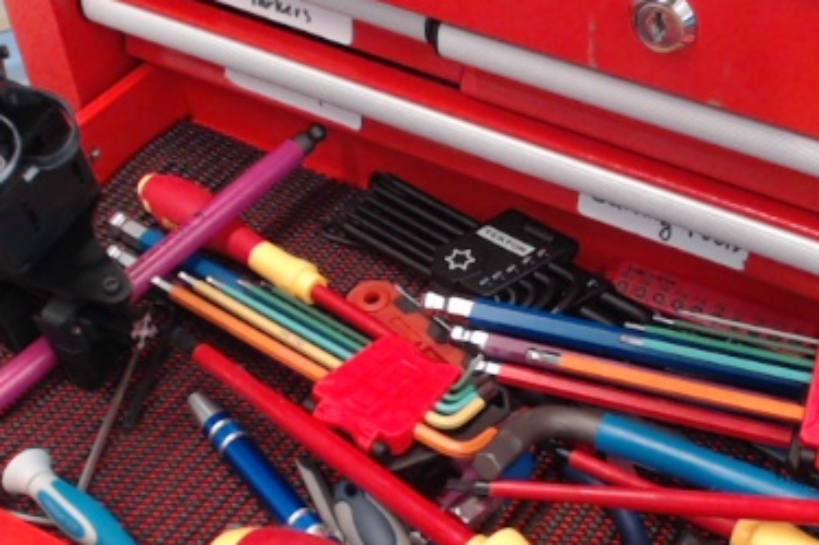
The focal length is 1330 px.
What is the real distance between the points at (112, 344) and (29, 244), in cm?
6.1
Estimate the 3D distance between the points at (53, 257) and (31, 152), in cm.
4.0
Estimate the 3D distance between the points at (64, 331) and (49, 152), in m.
0.063
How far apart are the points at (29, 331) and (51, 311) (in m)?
0.054
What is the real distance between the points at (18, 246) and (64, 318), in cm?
3.0
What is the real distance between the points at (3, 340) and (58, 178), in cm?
8.5
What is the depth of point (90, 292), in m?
0.454
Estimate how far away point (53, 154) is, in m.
0.450
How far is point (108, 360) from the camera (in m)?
0.506
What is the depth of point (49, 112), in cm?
44.4
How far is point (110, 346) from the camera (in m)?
0.504
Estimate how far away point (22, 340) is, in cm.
51.8
